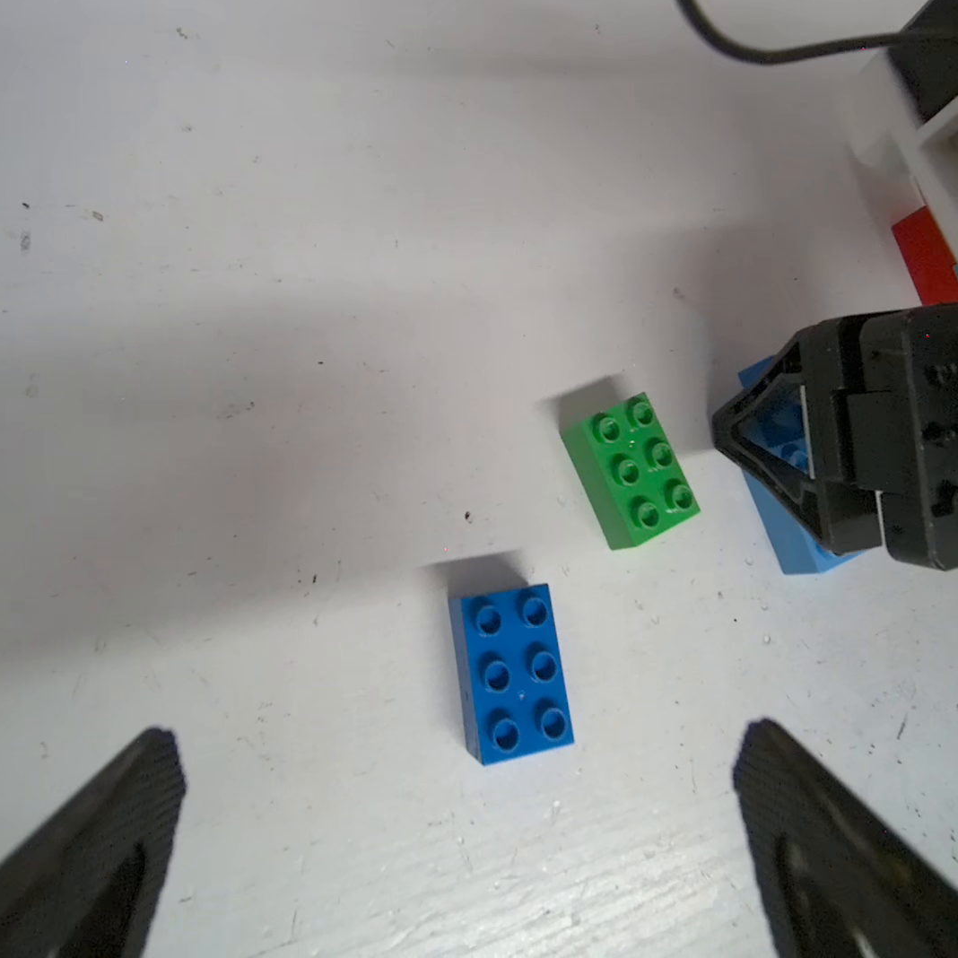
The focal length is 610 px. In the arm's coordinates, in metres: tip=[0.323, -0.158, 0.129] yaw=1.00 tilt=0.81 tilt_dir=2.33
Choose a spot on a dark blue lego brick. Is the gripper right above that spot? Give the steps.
Dark blue lego brick: at (514, 674)
Spot straight below the gripper: (364, 679)
Offset right in the image: about 0.046 m
Offset up in the image: about 0.002 m
Image right, in the arm's axes = (cos(yaw), sin(yaw)) = (cos(1.00), sin(1.00)) = (0.540, 0.841)
Image up, in the arm's axes = (-sin(yaw), cos(yaw)) = (-0.841, 0.540)
Move = offset right * image right + offset up * image up = 0.046 * (0.540, 0.841) + 0.002 * (-0.841, 0.540) = (0.023, 0.040) m
New position = tip + move = (0.323, -0.158) + (0.023, 0.040) = (0.346, -0.118) m
Distance to move = sqrt(0.023^2 + 0.040^2) = 0.046 m
Lined up (within 0.02 m)? 0.046 >= 0.02, so no
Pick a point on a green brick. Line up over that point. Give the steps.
Green brick: at (631, 470)
Spot straight below the gripper: (364, 679)
Offset right in the image: about 0.094 m
Offset up in the image: about 0.067 m
Image right, in the arm's axes = (cos(yaw), sin(yaw)) = (cos(1.00), sin(1.00)) = (0.540, 0.841)
Image up, in the arm's axes = (-sin(yaw), cos(yaw)) = (-0.841, 0.540)
Move = offset right * image right + offset up * image up = 0.094 * (0.540, 0.841) + 0.067 * (-0.841, 0.540) = (-0.006, 0.115) m
New position = tip + move = (0.323, -0.158) + (-0.006, 0.115) = (0.317, -0.043) m
Distance to move = sqrt((-0.006)^2 + 0.115^2) = 0.115 m
Lined up to begin with (within 0.02 m)? 0.115 >= 0.02, so no
